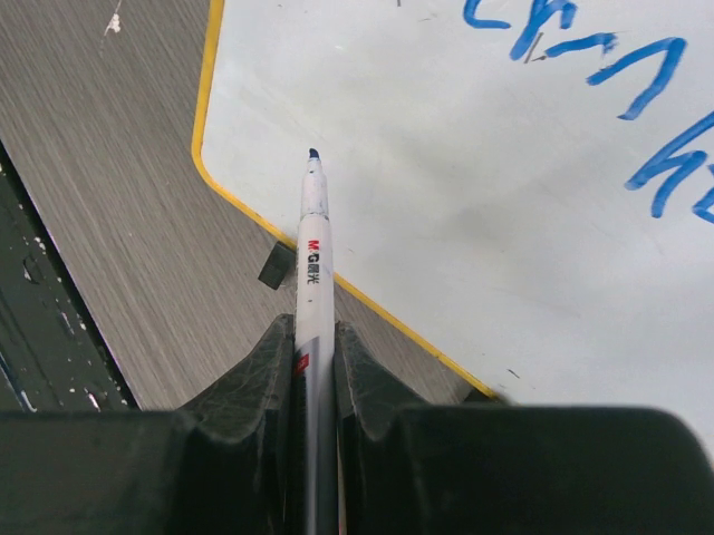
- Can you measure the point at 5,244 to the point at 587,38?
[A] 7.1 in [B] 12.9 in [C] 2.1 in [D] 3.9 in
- [B] 12.9 in
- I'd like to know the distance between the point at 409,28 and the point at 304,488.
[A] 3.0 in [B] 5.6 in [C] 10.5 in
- [B] 5.6 in
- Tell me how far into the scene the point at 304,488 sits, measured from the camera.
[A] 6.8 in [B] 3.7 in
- [B] 3.7 in
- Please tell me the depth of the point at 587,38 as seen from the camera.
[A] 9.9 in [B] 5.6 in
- [B] 5.6 in
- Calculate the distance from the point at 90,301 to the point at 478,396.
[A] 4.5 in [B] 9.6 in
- [B] 9.6 in
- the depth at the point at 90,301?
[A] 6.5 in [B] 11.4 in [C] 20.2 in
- [B] 11.4 in
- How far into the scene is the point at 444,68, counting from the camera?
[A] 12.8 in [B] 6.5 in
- [B] 6.5 in
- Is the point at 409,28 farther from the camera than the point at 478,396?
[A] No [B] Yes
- [A] No
